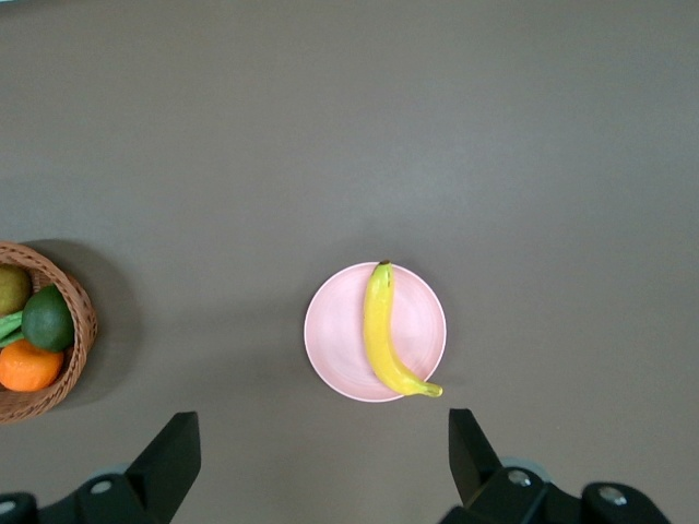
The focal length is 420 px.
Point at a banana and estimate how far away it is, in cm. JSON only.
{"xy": [391, 371], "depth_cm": 57.8}
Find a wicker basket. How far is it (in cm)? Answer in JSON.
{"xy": [18, 406], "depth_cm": 56.6}
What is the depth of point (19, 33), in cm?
59.0
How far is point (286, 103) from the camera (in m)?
0.589
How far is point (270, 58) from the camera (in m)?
0.585
